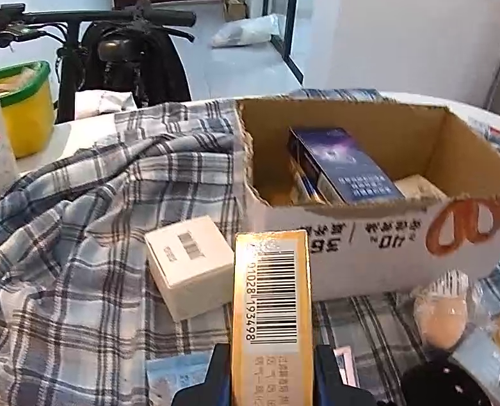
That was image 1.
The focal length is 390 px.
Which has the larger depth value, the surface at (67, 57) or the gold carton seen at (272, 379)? The surface at (67, 57) sits farther back.
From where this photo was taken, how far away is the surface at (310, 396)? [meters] It's about 0.09 meters away.
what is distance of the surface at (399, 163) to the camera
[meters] The camera is 0.37 meters from the surface at (399, 163).
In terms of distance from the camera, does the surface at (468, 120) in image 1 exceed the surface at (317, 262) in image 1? yes
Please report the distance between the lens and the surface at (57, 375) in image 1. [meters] Depth: 0.21 meters.
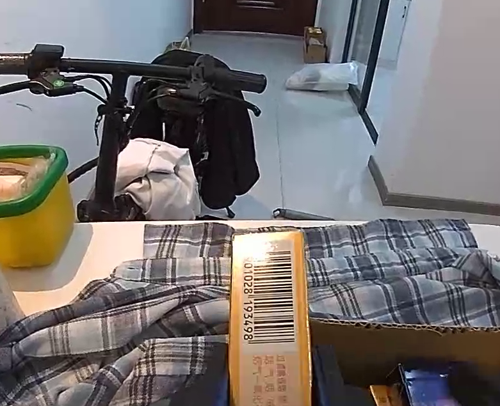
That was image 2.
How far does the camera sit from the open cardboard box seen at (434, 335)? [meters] About 0.21 meters.
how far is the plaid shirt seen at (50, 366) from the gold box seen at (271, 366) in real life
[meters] About 0.23 meters, straight-line.
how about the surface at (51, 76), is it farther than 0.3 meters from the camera yes
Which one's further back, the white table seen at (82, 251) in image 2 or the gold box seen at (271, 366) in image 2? The white table is farther.
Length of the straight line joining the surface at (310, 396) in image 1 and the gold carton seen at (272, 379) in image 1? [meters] About 0.01 meters, straight-line.
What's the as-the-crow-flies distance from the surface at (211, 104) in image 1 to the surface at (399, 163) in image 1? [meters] approx 0.25 meters
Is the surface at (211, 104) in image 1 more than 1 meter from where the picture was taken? no
